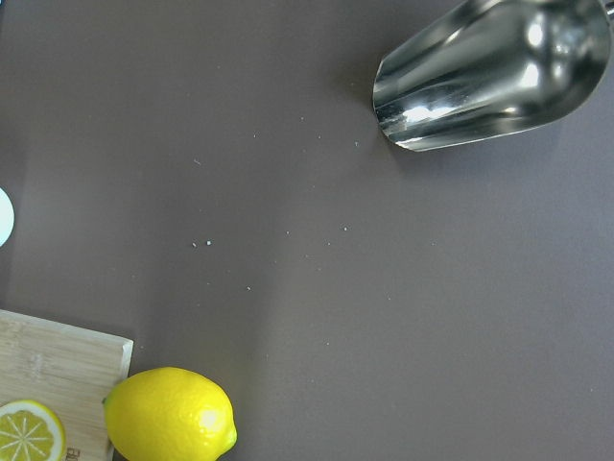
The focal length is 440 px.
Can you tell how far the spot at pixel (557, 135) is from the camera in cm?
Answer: From the lens, the spot at pixel (557, 135) is about 32.5 cm away.
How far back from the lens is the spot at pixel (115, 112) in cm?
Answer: Seen from the camera, the spot at pixel (115, 112) lies at a depth of 33.4 cm.
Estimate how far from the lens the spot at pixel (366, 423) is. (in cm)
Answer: The spot at pixel (366, 423) is at a depth of 33.9 cm.
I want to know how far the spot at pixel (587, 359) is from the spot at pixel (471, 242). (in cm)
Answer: The spot at pixel (471, 242) lies at a distance from the spot at pixel (587, 359) of about 12.4 cm.
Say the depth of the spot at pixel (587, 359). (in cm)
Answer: From the viewpoint of this photo, the spot at pixel (587, 359) is 33.2 cm away.
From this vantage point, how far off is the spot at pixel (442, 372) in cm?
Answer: Looking through the camera, the spot at pixel (442, 372) is about 33.5 cm away.
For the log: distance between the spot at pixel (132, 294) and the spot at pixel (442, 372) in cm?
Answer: The spot at pixel (132, 294) and the spot at pixel (442, 372) are 24.3 cm apart.
